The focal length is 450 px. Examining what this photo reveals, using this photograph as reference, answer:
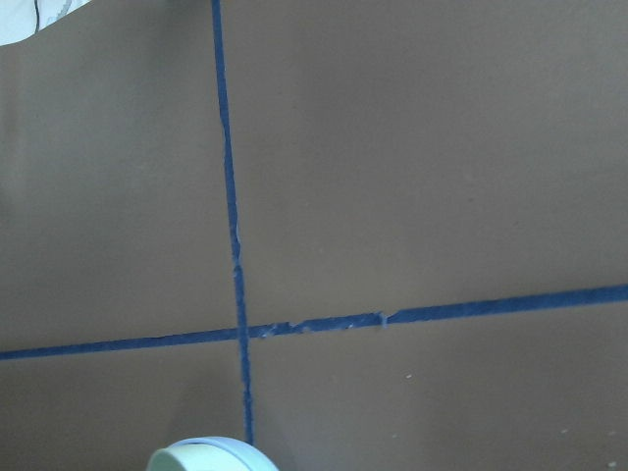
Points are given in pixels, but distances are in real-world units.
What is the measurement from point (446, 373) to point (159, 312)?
0.270 metres

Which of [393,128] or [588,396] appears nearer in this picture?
[588,396]

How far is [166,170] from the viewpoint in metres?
0.452

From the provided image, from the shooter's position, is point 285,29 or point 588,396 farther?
point 285,29

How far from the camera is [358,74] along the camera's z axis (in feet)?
1.220

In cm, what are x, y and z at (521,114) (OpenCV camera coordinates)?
(14.4, -8.4, 31.6)

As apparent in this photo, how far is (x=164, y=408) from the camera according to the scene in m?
0.421

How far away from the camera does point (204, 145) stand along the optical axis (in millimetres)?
434

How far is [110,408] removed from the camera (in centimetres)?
44.9

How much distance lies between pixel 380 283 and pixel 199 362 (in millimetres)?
184

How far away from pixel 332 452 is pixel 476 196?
0.221 m

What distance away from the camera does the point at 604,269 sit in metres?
0.285

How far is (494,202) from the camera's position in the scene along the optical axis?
0.317 metres

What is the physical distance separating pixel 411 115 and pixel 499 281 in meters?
0.140

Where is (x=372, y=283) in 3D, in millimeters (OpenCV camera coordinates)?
(44, 38, 349)

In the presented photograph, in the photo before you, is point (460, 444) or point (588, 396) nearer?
point (588, 396)

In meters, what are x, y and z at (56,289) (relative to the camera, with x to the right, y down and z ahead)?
(-0.287, 0.062, 0.503)

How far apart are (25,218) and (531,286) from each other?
0.548 meters

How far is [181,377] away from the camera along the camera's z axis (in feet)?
1.367

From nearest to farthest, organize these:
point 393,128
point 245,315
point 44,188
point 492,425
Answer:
1. point 492,425
2. point 393,128
3. point 245,315
4. point 44,188

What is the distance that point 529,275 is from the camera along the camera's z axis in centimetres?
30.3

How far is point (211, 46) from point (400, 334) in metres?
0.322

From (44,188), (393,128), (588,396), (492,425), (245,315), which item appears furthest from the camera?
(44,188)
